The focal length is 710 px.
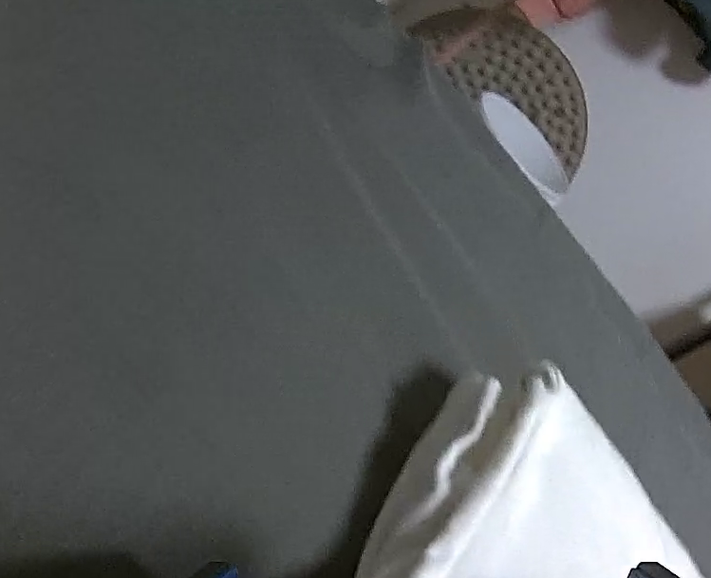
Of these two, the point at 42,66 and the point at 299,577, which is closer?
the point at 299,577

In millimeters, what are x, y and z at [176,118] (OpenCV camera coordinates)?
(-63, -61, 243)

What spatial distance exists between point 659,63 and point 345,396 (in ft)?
4.615

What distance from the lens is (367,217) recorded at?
0.291 meters

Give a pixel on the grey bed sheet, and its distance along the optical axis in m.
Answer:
(57, 276), 0.175 m

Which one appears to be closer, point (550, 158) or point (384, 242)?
point (384, 242)

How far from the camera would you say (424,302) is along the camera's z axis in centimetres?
28.4

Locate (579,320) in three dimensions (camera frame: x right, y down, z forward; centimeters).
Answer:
(12.4, 1.6, 38.6)

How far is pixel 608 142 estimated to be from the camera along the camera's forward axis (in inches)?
58.27

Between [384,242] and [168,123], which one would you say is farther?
[384,242]

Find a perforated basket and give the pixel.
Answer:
[522, 86]

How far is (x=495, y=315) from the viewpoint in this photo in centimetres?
31.9

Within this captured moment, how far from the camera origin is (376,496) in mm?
208

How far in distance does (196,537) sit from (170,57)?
18.3 centimetres

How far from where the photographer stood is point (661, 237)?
150.6 centimetres

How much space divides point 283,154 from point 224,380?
0.112 m

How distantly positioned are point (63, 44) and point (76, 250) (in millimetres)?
89

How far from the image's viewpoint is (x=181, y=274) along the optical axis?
0.205 metres

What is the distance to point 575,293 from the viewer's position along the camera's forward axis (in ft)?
1.325
